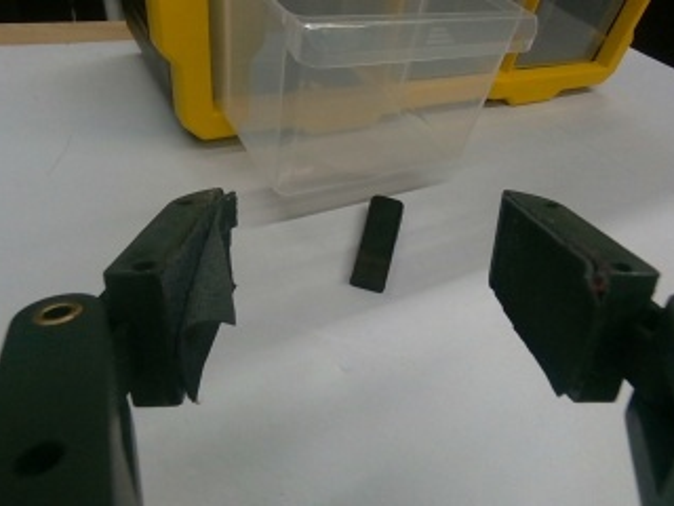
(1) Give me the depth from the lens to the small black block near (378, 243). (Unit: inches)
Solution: 9 inches
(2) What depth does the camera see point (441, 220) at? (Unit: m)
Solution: 0.25 metres
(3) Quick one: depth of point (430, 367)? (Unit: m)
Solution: 0.18 metres
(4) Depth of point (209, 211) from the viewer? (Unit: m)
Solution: 0.10 metres
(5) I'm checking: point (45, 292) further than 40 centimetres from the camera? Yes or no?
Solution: no
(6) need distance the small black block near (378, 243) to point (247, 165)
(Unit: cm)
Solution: 9 centimetres
